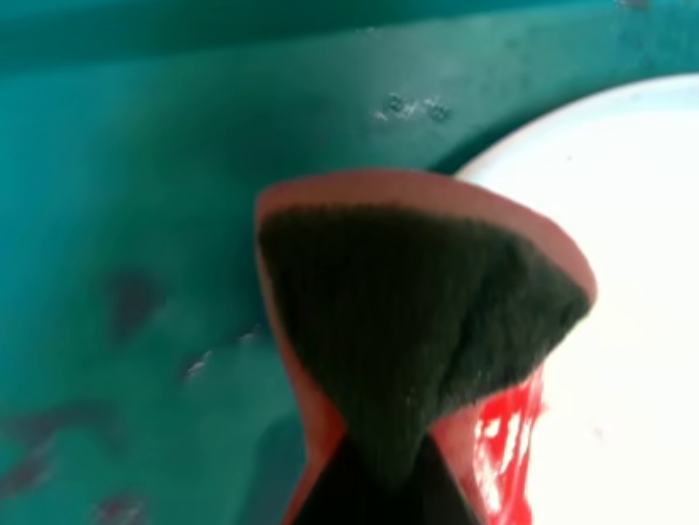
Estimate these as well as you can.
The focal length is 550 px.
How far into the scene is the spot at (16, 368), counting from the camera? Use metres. It's roughly 0.156 metres from the lens.
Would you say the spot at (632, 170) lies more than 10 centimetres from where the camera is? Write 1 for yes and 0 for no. 1
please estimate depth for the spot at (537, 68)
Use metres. I'd estimate 0.138 metres.
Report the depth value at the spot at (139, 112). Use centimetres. Roughly 13.9 centimetres from the viewpoint.
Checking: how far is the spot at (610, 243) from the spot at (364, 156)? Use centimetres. About 7.2 centimetres apart.
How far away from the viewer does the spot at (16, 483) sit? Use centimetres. Maybe 16.6 centimetres.
